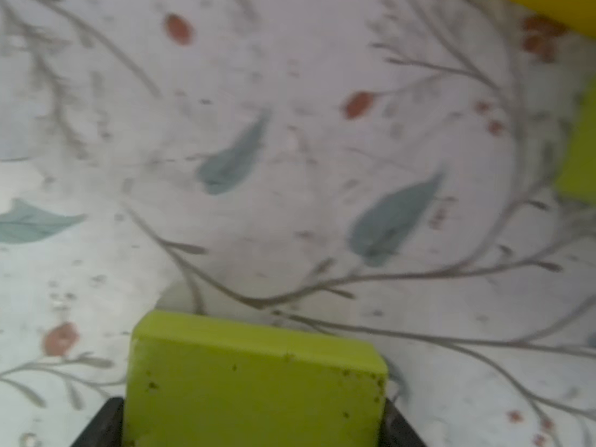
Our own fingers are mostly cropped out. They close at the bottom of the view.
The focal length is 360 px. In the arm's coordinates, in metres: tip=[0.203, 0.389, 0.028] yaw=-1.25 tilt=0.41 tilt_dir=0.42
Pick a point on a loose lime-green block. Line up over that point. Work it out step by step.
Loose lime-green block: at (256, 401)
Where the gripper would land: (249, 422)
Error right in the picture ≈ 0.002 m
Error up in the picture ≈ 0.011 m
Picture right, in the arm's axes = (cos(yaw), sin(yaw)) = (cos(-1.25), sin(-1.25)) = (0.315, -0.949)
Picture up, in the arm's axes = (-sin(yaw), cos(yaw)) = (0.949, 0.315)
Move = error right × picture right + error up × picture up = 0.002 × (0.315, -0.949) + 0.011 × (0.949, 0.315) = (0.011, 0.002) m
Target = tip + move = (0.203, 0.389) + (0.011, 0.002) = (0.214, 0.391) m
Distance to move = √(0.011² + 0.002²) = 0.011 m
Lined up to begin with (within 0.02 m)? 0.011 < 0.02, so yes
